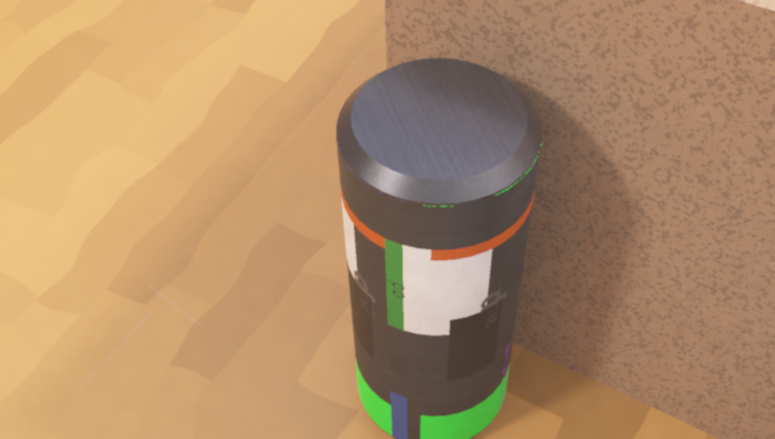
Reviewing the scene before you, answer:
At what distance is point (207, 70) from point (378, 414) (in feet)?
0.698

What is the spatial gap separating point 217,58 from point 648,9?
282 millimetres

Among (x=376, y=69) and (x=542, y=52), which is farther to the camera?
(x=376, y=69)

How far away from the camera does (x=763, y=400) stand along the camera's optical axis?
0.984 feet

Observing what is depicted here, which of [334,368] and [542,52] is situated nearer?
[542,52]

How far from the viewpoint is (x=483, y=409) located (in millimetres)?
313

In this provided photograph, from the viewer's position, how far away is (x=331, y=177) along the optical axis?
0.410m

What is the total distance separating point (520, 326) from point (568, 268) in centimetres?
4.6

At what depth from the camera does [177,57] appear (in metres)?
0.465

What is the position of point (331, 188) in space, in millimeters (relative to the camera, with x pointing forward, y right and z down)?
(406, -24, -13)

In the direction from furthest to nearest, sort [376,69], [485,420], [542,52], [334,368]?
[376,69], [334,368], [485,420], [542,52]

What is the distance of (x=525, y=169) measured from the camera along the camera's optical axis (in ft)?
0.763

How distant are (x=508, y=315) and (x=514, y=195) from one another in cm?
5.8

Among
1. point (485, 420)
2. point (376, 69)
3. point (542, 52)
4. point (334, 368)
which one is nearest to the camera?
point (542, 52)

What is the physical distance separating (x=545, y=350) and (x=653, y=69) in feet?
0.461

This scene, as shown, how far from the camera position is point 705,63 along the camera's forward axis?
0.741ft

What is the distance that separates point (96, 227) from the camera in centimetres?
39.5

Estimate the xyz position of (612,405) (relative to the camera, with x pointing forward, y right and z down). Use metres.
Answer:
(0.336, 0.080, 0.066)

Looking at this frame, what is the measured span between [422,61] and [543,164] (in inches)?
2.03

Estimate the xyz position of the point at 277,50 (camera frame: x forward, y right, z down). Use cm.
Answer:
(46.7, -5.4, -8.3)

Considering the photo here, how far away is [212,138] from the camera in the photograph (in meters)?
0.428

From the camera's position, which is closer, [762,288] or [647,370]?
[762,288]

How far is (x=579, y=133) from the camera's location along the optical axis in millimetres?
263
